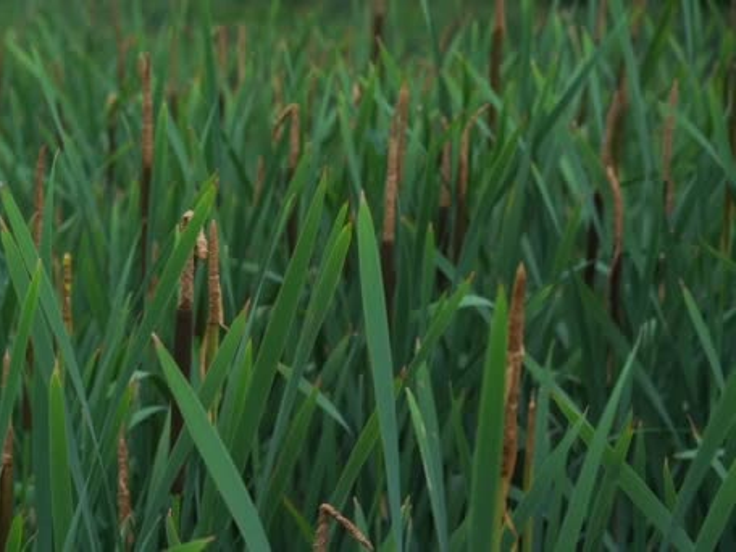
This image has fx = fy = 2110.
The camera is separated from the brown seed spike at column 146, row 154 by 301 centimeters.
The camera is separated from the spot at column 730, row 351 by 302 centimeters.
The camera is separated from the brown flower spikelet at column 514, row 378 by 219 centimeters.
The camera is separated from the spot at column 362, row 399 by 283 centimeters.
The camera is separated from the spot at column 670, row 386 by 301 centimeters.
The camera is separated from the spot at column 142, row 446 by 287 centimeters.
Measured point to point, the brown seed spike at column 146, row 154 and the brown flower spikelet at column 514, row 378 are 96 centimeters apart.
The direct distance between the spot at column 362, row 399 and the spot at column 730, row 351 works out to 57 centimeters.
